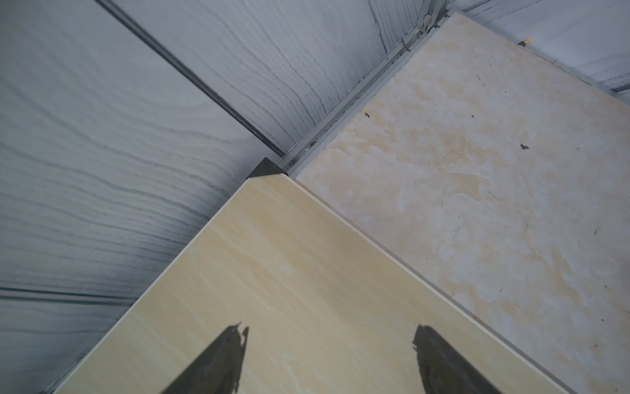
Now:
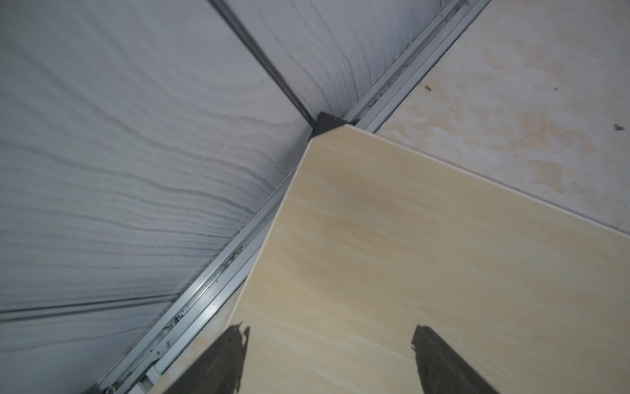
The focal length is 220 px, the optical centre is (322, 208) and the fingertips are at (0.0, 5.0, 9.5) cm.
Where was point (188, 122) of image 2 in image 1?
[136, 131]
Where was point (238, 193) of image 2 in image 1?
[194, 200]
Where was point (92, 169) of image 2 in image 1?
[45, 163]
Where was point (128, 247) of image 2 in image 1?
[79, 239]
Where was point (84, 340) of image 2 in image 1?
[31, 335]
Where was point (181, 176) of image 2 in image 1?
[132, 177]
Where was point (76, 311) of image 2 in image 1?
[24, 300]
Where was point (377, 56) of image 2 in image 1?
[326, 89]
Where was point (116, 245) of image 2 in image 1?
[67, 235]
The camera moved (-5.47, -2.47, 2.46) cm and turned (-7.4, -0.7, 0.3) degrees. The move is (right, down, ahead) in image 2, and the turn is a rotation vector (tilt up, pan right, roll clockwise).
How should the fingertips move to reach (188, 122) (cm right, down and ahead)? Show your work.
Same point in image 1: (136, 131)
Lens distortion: small
Corrected for the turn = (136, 131) rotated by (7.4, 0.7, -0.3) degrees = (130, 99)
Disparity in x = 130 - 188 = -58 px
Pixels from centre = 130 - 322 = -192 px
Depth = (focal length × move right - pixels from centre × move ahead) / disparity = (220 × (-5.47) - (-192) × 2.46) / (-58) = (-1203.4 - (-472.32)) / (-58) = -731.08 / (-58) = 12.6 cm
Right of the camera ≈ -7.7 cm
Down from the camera ≈ -4.6 cm
Offset = (right, down, depth) - fingertips = (-7.7, -4.6, 12.6) - (0.0, 5.0, 9.5) = (-7.7, -9.6, 3.1) cm
If I closed now, would that point be between the fingertips? no
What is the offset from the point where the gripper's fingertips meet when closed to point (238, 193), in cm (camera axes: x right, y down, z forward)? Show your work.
Same point in image 1: (194, 200)
Lens distortion: small
Corrected for the turn = (194, 200) rotated by (7.4, 0.7, -0.3) degrees = (196, 172)
Disparity in x = 196 - 238 = -42 px
Pixels from centre = 196 - 322 = -126 px
Depth = (focal length × move right - pixels from centre × move ahead) / disparity = (220 × (-5.47) - (-126) × 2.46) / (-42) = (-1203.4 - (-309.96)) / (-42) = -893.44 / (-42) = 21.3 cm
Right of the camera = (x - centre x) × depth / focal length = (238 - 322) × 21.3 / 220 = -8.1 cm
Down from the camera = (y - centre y) × depth / focal length = (193 - 208) × 21.3 / 220 = -1.5 cm
Offset = (right, down, depth) - fingertips = (-8.1, -1.5, 21.3) - (0.0, 5.0, 9.5) = (-8.1, -6.5, 11.8) cm
If I closed now, would that point be between the fingertips? no
